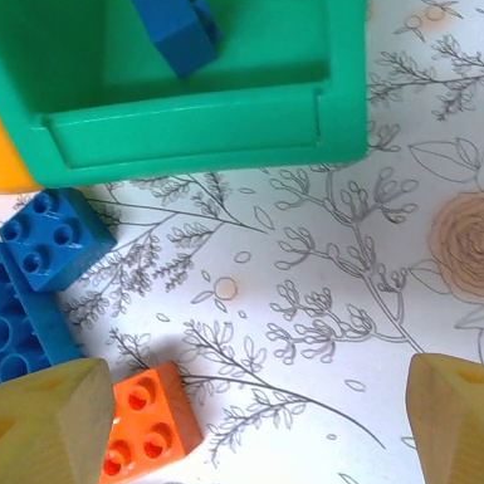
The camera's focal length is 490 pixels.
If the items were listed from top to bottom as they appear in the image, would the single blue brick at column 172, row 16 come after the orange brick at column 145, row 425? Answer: No.
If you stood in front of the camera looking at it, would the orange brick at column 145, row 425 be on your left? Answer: No.
